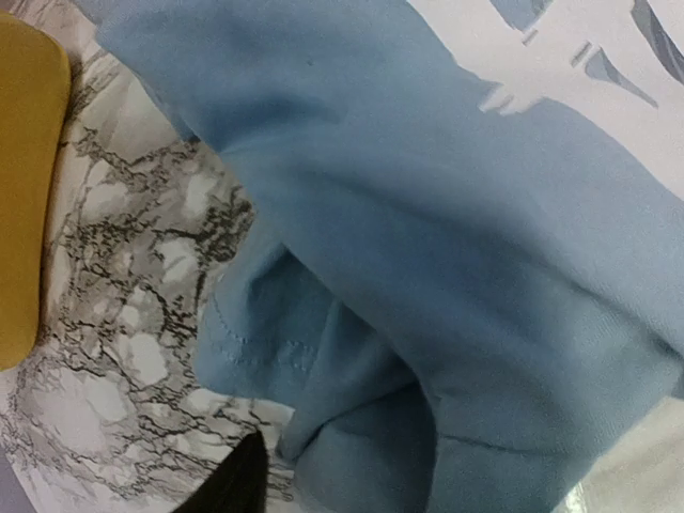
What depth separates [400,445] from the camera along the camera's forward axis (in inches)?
3.38

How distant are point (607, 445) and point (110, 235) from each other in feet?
0.614

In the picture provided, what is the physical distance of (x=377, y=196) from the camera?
83 millimetres

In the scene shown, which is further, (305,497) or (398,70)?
(305,497)

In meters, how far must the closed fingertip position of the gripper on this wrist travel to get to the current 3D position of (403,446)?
0.016

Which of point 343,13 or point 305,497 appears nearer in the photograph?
point 343,13

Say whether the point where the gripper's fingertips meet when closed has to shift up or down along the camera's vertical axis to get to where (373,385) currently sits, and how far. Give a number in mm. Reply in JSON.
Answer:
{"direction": "up", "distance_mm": 22}

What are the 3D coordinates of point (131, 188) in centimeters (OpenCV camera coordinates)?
(-8.4, -2.9, 12.0)

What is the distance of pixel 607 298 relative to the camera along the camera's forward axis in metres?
0.071

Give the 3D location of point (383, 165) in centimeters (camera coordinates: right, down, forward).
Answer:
(0.8, -2.3, 8.1)

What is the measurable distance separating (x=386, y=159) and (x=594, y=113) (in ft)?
0.202

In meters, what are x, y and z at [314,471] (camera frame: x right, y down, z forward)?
(-0.010, 0.061, 0.094)

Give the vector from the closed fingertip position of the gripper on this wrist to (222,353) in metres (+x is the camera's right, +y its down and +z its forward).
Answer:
(-0.037, -0.027, 0.005)

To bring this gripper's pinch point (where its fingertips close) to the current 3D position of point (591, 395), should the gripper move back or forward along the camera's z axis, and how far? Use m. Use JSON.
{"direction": "back", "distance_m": 0.022}

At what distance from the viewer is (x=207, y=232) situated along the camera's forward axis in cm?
11.1

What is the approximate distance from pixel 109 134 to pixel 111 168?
0.016 m

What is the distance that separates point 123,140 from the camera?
0.397 feet

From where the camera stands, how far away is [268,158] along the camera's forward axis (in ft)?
0.285

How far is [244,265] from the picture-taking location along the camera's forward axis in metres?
0.094

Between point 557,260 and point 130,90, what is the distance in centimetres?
16.2

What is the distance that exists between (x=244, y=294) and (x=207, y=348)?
0.025 m

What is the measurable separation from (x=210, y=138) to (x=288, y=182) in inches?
1.19

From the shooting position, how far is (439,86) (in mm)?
82

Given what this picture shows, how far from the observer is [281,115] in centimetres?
8.7

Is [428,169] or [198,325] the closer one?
[428,169]
